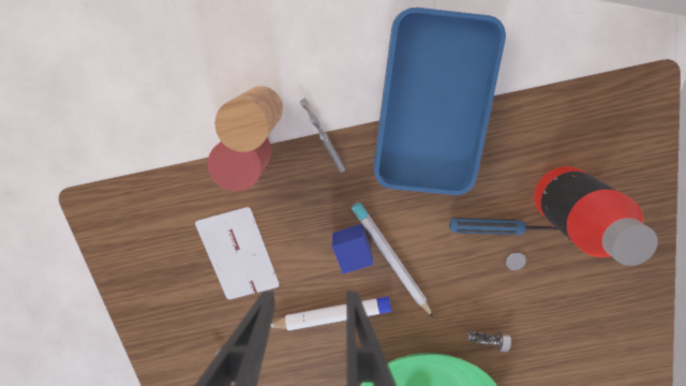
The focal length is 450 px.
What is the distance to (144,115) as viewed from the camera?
15.25 inches

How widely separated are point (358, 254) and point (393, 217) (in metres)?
0.050

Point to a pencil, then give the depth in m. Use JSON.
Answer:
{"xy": [390, 255], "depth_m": 0.420}

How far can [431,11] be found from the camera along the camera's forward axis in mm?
345

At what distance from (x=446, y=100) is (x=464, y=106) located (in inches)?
0.65

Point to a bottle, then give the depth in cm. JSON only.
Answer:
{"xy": [595, 216], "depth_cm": 32.7}

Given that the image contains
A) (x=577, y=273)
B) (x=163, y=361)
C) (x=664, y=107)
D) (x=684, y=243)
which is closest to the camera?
(x=664, y=107)

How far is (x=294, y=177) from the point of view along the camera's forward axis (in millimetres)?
405

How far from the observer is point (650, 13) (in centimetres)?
36.0

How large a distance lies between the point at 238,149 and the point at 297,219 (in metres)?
0.122

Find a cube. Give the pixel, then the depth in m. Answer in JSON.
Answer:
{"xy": [352, 249], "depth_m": 0.396}

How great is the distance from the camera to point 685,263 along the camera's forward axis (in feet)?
4.376

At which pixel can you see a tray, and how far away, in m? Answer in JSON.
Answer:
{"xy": [437, 99], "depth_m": 0.379}

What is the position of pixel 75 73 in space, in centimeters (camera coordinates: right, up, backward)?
(-22.1, 9.9, -37.6)

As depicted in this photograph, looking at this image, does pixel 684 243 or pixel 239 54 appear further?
pixel 684 243

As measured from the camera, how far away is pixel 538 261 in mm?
432

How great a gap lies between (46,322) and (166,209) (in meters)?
0.182

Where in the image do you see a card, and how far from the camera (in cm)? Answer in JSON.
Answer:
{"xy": [237, 253], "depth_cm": 42.9}

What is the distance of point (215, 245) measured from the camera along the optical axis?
42.6 centimetres

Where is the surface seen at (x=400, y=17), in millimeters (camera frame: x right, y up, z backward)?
(44, 134, -347)

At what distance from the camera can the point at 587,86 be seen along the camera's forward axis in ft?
1.242

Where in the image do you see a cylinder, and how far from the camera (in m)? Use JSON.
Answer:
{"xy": [249, 118], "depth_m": 0.306}

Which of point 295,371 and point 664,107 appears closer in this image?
point 664,107
